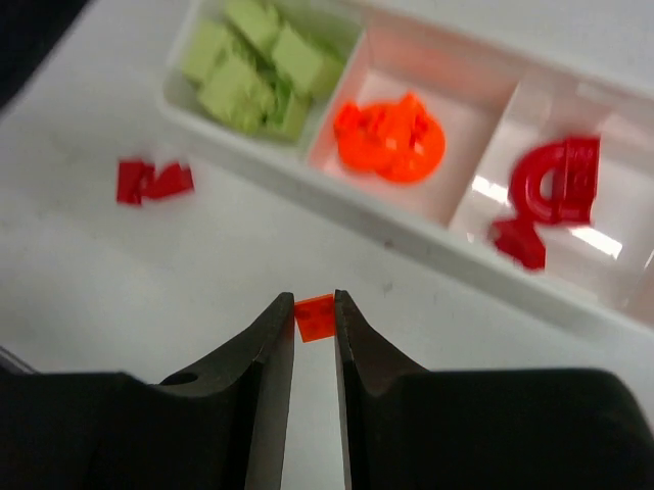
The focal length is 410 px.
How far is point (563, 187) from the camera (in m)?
0.21
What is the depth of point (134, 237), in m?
0.29
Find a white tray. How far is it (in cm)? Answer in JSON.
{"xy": [425, 56], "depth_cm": 21.8}
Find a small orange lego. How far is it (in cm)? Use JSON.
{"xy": [314, 313], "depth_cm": 14.3}
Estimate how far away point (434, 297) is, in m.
0.25
